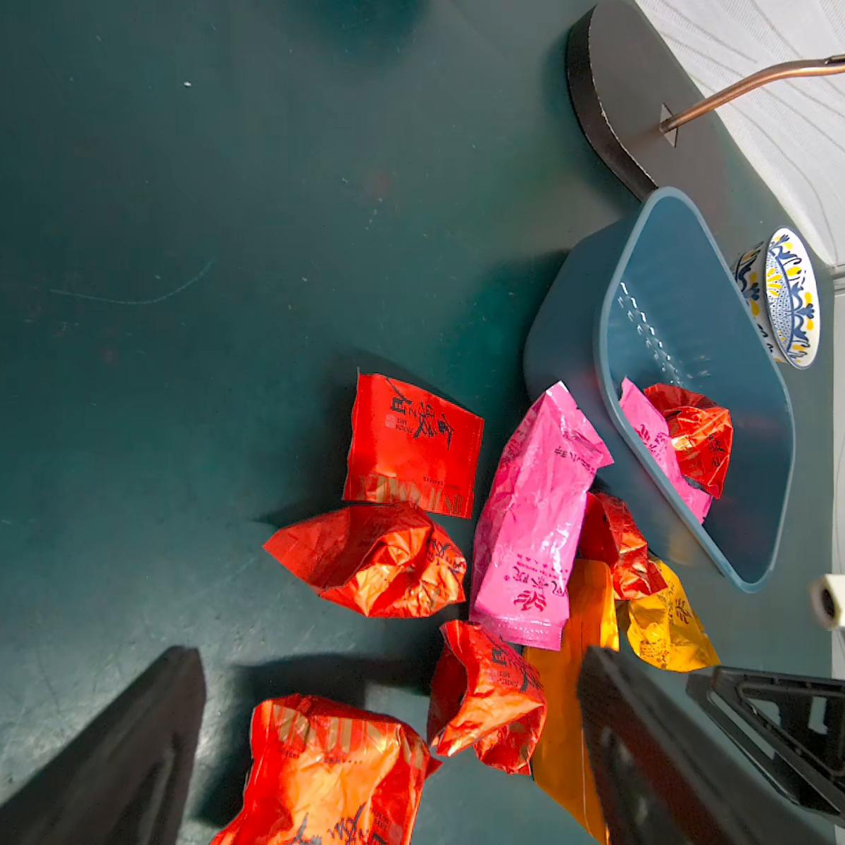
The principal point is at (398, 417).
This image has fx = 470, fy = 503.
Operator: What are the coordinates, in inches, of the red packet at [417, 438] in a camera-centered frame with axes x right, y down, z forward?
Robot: (0.4, 0.4, 8.9)
